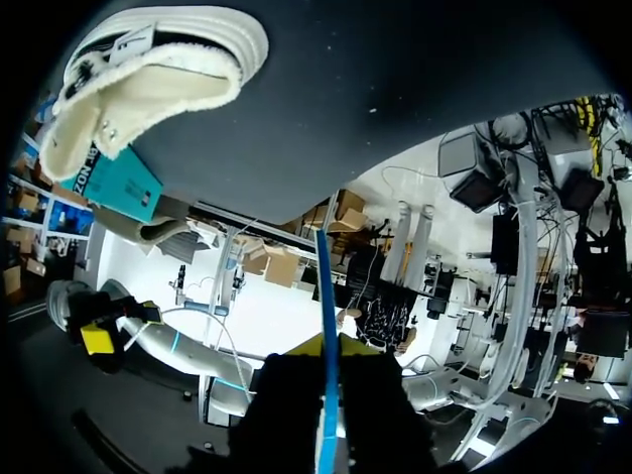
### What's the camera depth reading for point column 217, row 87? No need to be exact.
0.1 m

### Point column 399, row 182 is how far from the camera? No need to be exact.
1.5 m

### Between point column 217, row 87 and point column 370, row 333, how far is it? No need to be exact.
1.9 m

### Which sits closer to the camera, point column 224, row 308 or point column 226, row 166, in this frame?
Point column 226, row 166

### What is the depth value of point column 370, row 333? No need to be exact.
1.7 m

